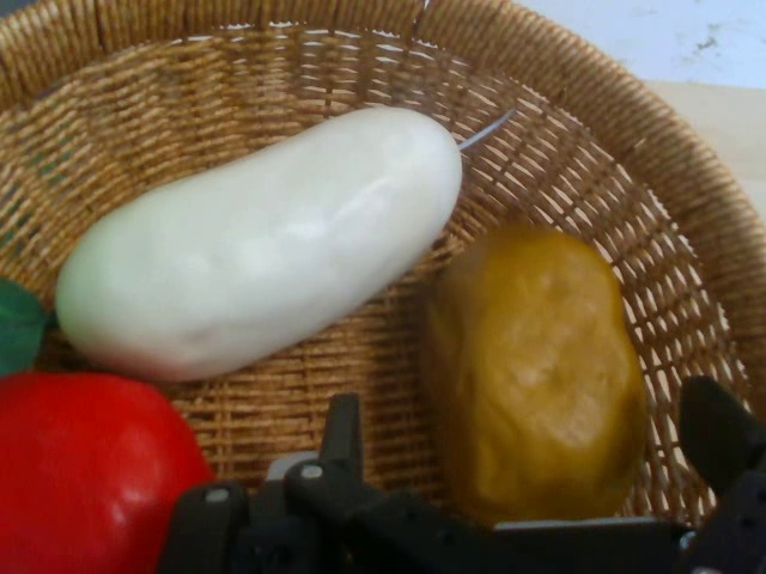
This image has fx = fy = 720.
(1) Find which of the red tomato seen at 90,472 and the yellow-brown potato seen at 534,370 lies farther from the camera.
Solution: The farther one is the yellow-brown potato.
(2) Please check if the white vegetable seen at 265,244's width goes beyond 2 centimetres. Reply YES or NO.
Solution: YES
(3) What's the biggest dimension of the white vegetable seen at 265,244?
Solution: That's around 12.5 centimetres.
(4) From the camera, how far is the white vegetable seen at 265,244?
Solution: Depth: 19.3 centimetres.
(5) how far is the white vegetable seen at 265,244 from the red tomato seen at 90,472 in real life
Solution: The distance is about 7.0 centimetres.
